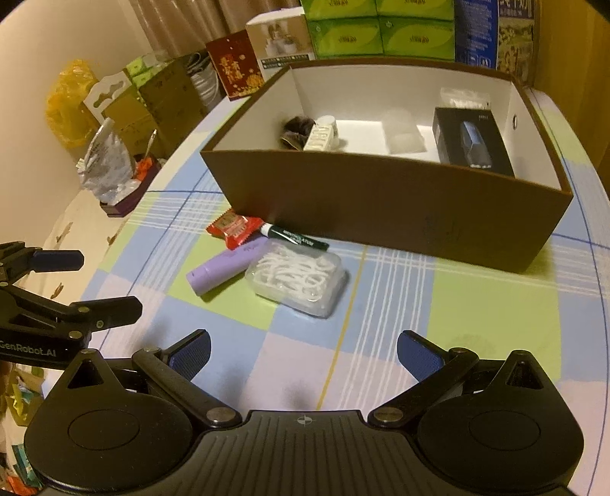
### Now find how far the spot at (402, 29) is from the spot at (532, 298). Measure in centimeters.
about 45.7 centimeters

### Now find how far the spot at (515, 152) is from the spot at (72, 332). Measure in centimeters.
about 45.7 centimeters

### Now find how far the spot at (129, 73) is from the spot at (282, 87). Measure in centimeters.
about 128.8 centimeters

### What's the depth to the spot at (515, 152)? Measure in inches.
about 10.7 inches

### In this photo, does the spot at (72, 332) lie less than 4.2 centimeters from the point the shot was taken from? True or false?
false

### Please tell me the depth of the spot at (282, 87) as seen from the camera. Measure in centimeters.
about 36.4 centimeters

